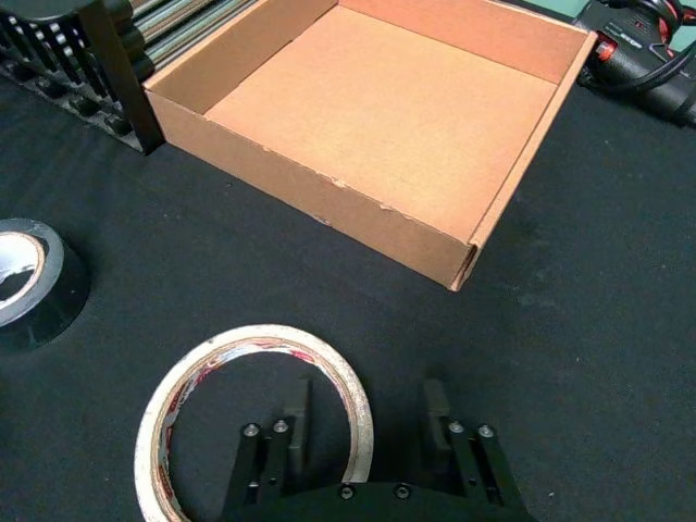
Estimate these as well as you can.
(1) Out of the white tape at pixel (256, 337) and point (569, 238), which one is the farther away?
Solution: Point (569, 238)
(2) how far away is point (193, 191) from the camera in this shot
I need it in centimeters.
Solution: 24 centimeters
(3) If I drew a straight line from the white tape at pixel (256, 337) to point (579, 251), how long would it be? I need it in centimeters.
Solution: 17 centimeters
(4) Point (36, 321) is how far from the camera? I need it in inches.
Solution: 7 inches
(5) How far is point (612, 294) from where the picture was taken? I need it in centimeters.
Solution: 21 centimeters
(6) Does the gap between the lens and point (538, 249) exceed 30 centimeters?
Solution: No
